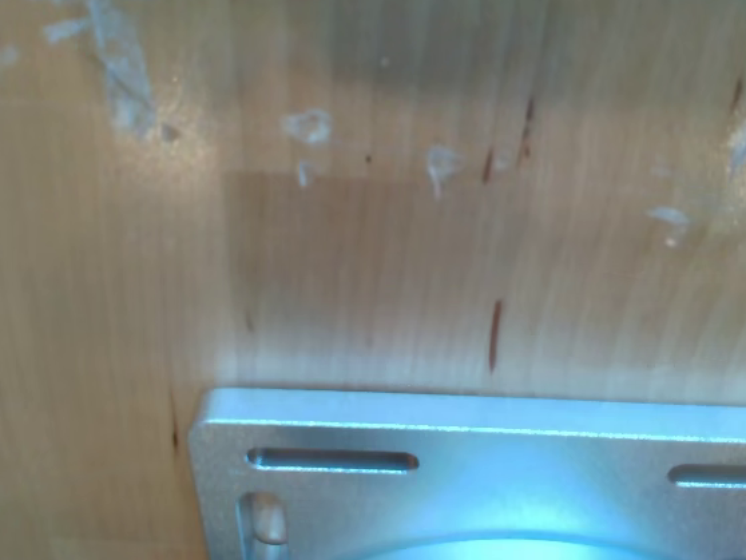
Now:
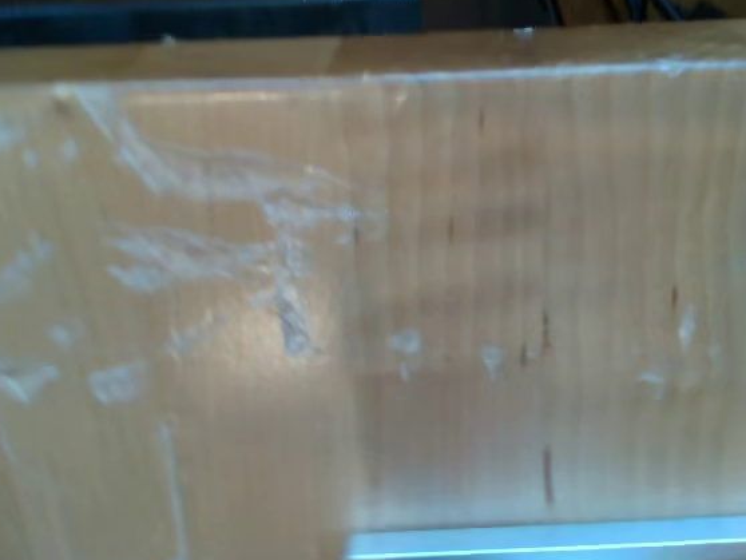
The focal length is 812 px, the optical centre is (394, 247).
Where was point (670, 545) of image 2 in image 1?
[647, 436]
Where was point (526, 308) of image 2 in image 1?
[503, 90]
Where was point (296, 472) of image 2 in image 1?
[137, 302]
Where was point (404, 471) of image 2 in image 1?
[295, 313]
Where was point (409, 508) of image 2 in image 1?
[300, 360]
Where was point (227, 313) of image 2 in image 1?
[12, 49]
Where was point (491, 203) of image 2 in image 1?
out of view
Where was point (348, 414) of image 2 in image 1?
[214, 229]
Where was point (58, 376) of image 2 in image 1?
out of view
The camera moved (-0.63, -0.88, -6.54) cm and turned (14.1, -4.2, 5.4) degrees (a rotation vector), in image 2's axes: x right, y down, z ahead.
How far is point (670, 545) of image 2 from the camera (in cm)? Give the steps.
In image 1: (647, 436)
Lens distortion: small
With the camera's turn undone = (647, 436) rotated by (-14.1, 4.2, -5.4) degrees = (770, 641)
Parallax in x = 770 − 670 = 100 px
Pixels from centre = 770 − 394 = 376 px
Depth = (focal length × move right − pixels from centre × move ahead) ÷ parallax = (812 × (-0.63) − 376 × (-6.54)) ÷ 100 = (-511.56 − (-2459.04)) ÷ 100 = 1947.48 ÷ 100 = 19.5 cm
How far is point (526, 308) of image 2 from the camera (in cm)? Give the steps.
In image 1: (503, 90)
Lens distortion: small
With the camera's turn undone = (503, 90) rotated by (-14.1, 4.2, -5.4) degrees = (556, 279)
Parallax in x = 556 − 526 = 30 px
Pixels from centre = 556 − 394 = 162 px
Depth = (focal length × move right − pixels from centre × move ahead) ÷ parallax = (812 × (-0.63) − 162 × (-6.54)) ÷ 30 = (-511.56 − (-1059.48)) ÷ 30 = 547.92 ÷ 30 = 18.3 cm
